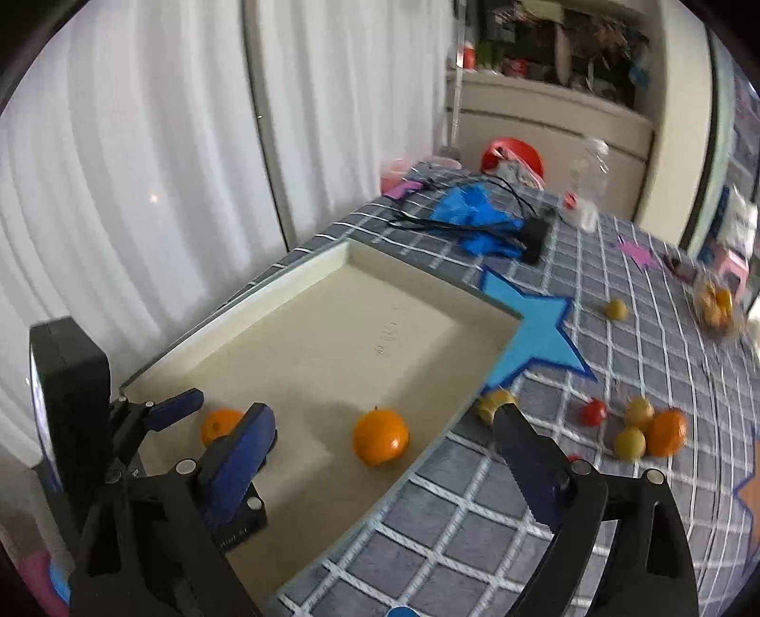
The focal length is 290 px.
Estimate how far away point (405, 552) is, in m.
0.133
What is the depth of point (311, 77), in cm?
52.5
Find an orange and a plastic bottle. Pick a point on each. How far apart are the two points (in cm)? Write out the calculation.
Orange: at (381, 434), depth ~ 15.7 cm
Plastic bottle: at (589, 174), depth ~ 33.1 cm
Offset across the image ~ 44.1 cm
Depth offset = 33.1 - 15.7 = 17.4 cm
Total distance = sqrt(offset across the image**2 + depth offset**2) = sqrt(44.1**2 + 17.4**2) = 47.4 cm
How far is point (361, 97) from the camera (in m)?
0.703
